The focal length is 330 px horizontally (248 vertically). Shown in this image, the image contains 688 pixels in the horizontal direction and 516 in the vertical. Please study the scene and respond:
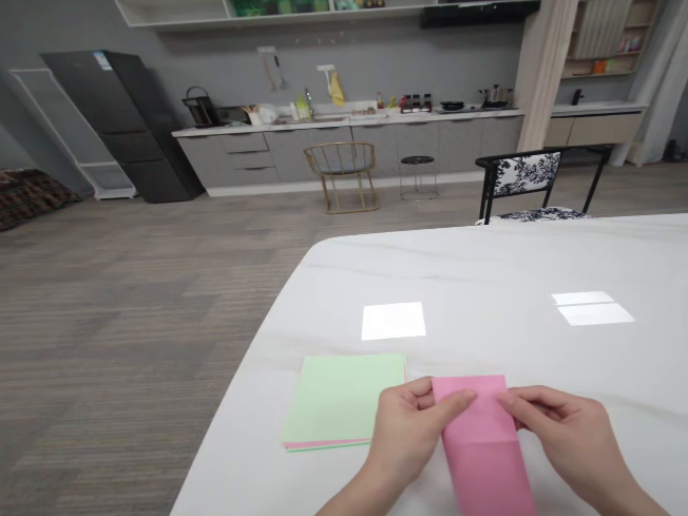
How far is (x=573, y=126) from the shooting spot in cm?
328.0

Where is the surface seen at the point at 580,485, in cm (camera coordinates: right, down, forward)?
(17.9, 23.1, 21.8)

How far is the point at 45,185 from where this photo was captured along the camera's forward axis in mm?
4515

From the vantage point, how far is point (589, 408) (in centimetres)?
24.4

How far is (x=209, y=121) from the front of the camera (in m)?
3.907

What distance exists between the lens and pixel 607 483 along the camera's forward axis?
20.9cm

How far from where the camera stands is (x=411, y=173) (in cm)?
331.1

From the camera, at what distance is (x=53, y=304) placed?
2.339 m

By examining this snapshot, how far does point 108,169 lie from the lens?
4251 millimetres

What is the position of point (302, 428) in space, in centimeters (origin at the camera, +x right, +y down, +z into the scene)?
(-4.8, 27.1, 39.9)

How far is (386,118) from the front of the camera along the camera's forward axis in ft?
11.333
